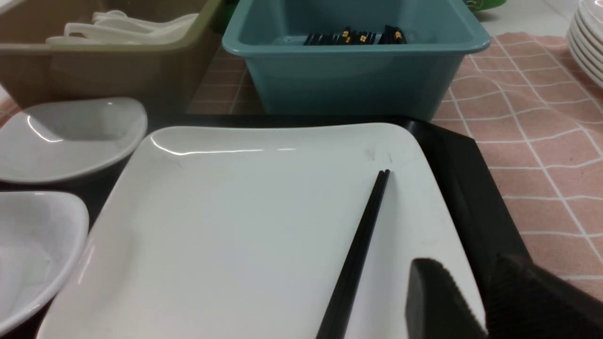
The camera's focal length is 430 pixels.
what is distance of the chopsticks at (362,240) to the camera approximately 29.5 cm
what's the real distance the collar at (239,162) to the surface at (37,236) not visible
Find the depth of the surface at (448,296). approximately 8.6 cm
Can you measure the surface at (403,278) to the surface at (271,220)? approximately 10.3 cm
